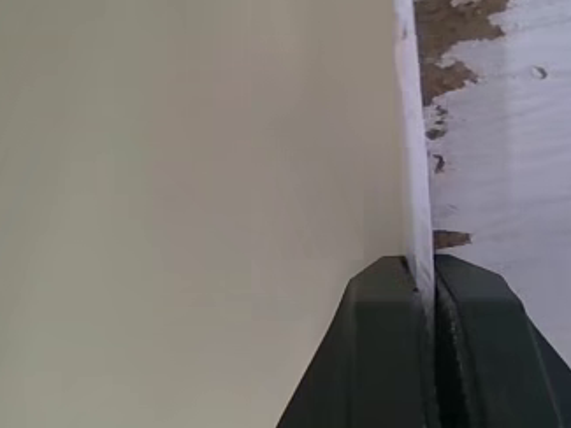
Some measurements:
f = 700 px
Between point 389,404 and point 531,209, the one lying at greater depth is point 531,209.
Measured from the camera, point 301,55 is 105 millimetres away.
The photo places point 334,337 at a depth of 75 millimetres.
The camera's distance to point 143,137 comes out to 111 millimetres.
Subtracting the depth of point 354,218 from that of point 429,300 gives -25 millimetres.
